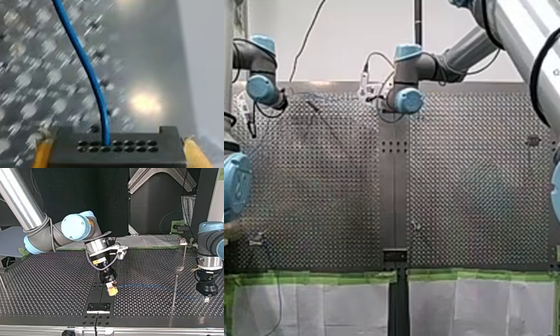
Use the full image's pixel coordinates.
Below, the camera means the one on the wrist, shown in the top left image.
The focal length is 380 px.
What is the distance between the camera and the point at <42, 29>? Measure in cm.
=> 24.8 centimeters
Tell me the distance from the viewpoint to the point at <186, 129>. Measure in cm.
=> 26.6 centimeters
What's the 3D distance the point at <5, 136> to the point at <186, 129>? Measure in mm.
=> 122 millimeters
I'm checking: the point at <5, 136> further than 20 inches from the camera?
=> nope
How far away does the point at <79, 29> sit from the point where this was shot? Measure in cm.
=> 25.3 centimeters
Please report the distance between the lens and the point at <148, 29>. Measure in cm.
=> 26.3 centimeters
